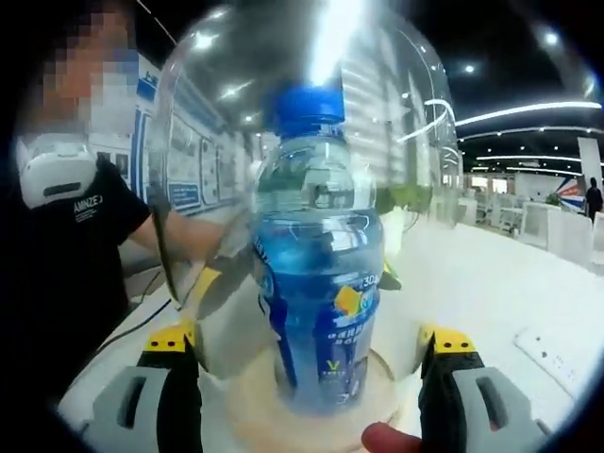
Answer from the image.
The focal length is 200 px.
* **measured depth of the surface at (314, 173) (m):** 0.08
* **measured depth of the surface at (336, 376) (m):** 0.09
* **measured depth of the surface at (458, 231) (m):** 0.72
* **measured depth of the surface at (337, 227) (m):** 0.08
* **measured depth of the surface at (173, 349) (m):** 0.06
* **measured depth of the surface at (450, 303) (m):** 0.25
